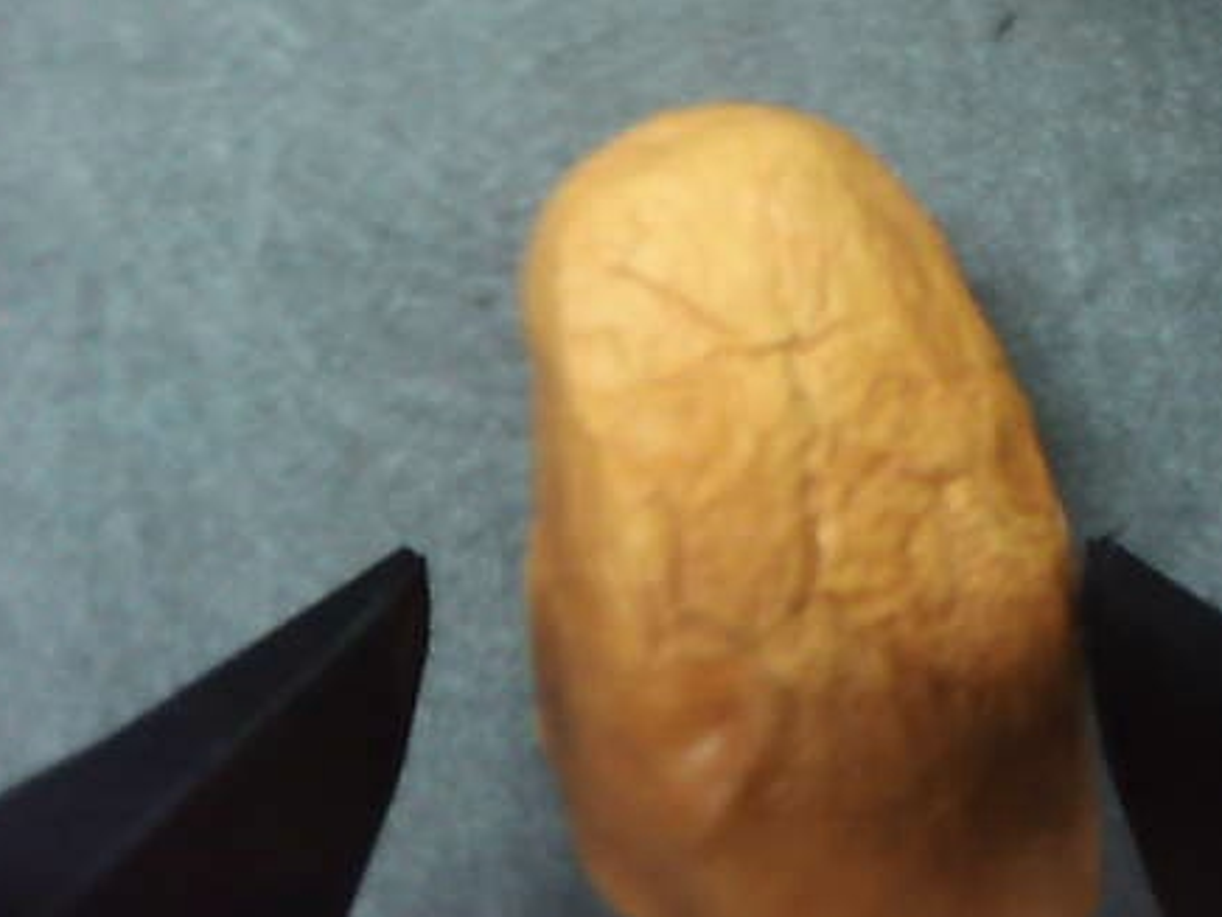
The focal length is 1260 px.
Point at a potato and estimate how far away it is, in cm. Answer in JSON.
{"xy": [802, 570], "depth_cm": 10.8}
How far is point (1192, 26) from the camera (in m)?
0.179
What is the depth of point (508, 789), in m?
0.153
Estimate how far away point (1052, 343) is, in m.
0.168
